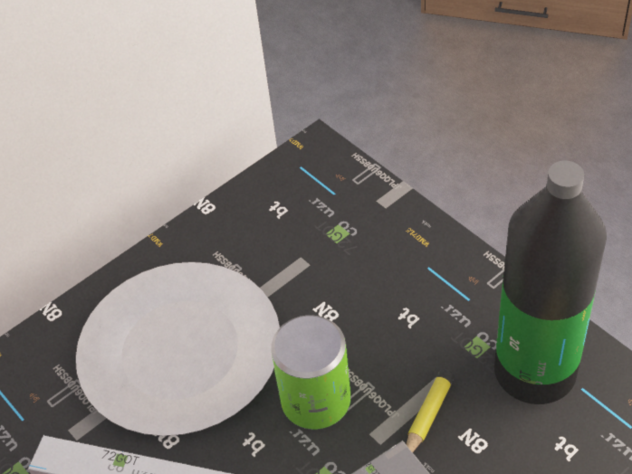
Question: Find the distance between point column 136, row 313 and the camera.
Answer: The depth at point column 136, row 313 is 48.2in.

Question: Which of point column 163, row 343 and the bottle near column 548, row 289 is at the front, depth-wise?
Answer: Between the bottle near column 548, row 289 and point column 163, row 343, the nearer to the camera turns out to be the bottle near column 548, row 289.

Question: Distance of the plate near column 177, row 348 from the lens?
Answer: The distance between the lens and the plate near column 177, row 348 is 47.0in.

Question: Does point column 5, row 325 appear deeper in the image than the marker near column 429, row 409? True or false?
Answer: True.

